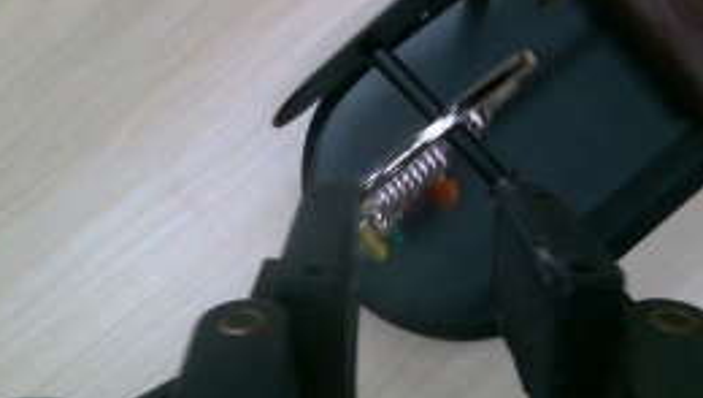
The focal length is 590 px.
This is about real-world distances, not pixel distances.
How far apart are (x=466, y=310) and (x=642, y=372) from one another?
239 millimetres

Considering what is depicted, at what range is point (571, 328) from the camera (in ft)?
0.243

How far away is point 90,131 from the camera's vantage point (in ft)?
0.982

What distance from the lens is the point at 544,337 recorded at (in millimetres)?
78

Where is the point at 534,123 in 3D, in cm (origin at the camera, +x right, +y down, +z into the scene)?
(9.4, -3.9, 29.8)

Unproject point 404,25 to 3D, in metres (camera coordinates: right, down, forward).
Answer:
(0.027, -0.088, 0.296)

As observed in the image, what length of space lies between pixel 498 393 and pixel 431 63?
0.171m

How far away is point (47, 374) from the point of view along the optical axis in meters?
0.297

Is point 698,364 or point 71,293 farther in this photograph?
point 71,293

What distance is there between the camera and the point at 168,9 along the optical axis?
0.301 metres

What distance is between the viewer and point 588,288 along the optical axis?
0.072 metres

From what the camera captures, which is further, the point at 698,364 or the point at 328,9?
the point at 328,9

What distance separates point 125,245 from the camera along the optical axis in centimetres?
29.8

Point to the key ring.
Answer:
(433,142)

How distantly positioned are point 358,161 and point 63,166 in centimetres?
14.8

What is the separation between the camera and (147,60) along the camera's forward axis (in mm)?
300

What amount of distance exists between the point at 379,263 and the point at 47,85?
0.626 ft

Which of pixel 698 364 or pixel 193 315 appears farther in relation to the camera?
pixel 193 315
